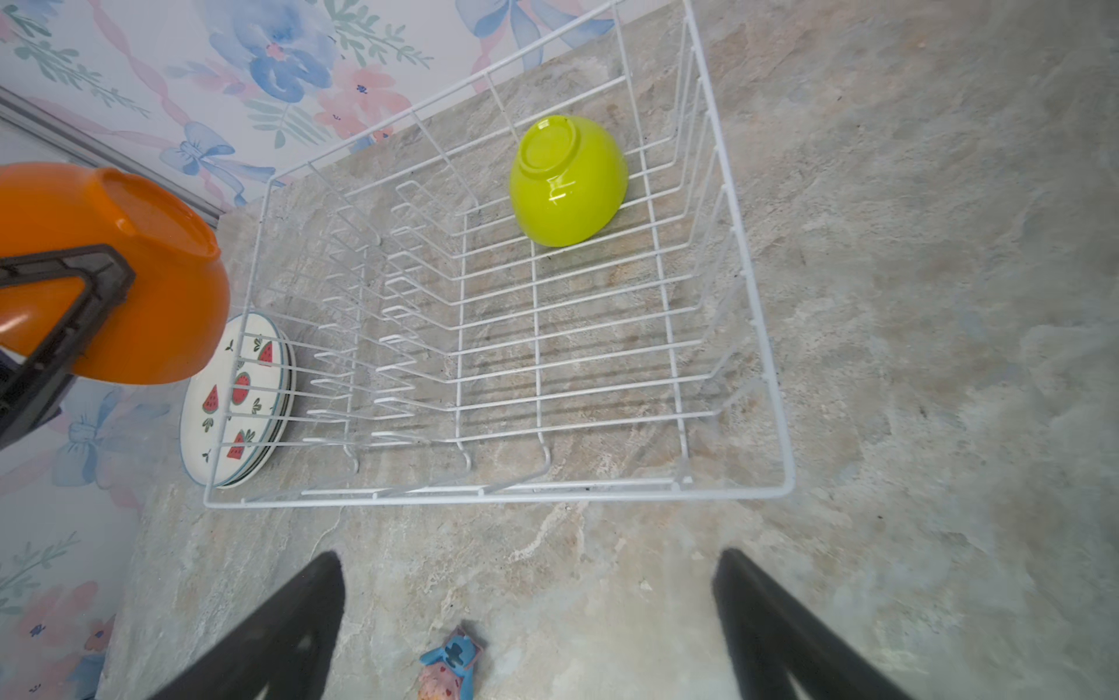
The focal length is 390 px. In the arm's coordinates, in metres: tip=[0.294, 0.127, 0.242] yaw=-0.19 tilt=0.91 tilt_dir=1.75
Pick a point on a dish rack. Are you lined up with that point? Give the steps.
Dish rack: pixel (496, 497)
Going straight down, the gripper lands at: (656, 528)
Gap right in the picture ≈ -0.072 m
Gap up in the picture ≈ 0.020 m
Picture right, in the arm's axes = (cos(yaw), sin(yaw)) = (cos(-0.19), sin(-0.19)) = (0.982, -0.189)
Picture up, in the arm's axes = (-sin(yaw), cos(yaw)) = (0.189, 0.982)
Move = gap right × picture right + gap up × picture up = -0.072 × (0.982, -0.189) + 0.020 × (0.189, 0.982) = (-0.067, 0.033) m
Goal = tip + move = (0.294, 0.127) + (-0.067, 0.033) = (0.227, 0.160) m
Distance to move = √((-0.067)² + 0.033²) = 0.075 m
Lined up (within 0.02 m)? 0.075 ≥ 0.02, so no
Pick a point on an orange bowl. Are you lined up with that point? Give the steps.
Orange bowl: pixel (169, 304)
Going straight down, the gripper lands at: (656, 528)
Gap right in the picture ≈ -0.185 m
Gap up in the picture ≈ 0.103 m
Picture right, in the arm's axes = (cos(yaw), sin(yaw)) = (cos(-0.19), sin(-0.19)) = (0.982, -0.189)
Picture up, in the arm's axes = (-sin(yaw), cos(yaw)) = (0.189, 0.982)
Move = gap right × picture right + gap up × picture up = -0.185 × (0.982, -0.189) + 0.103 × (0.189, 0.982) = (-0.162, 0.136) m
Goal = tip + move = (0.294, 0.127) + (-0.162, 0.136) = (0.132, 0.263) m
Distance to move = √((-0.162)² + 0.136²) = 0.212 m
Lined up (within 0.02 m)? 0.212 ≥ 0.02, so no
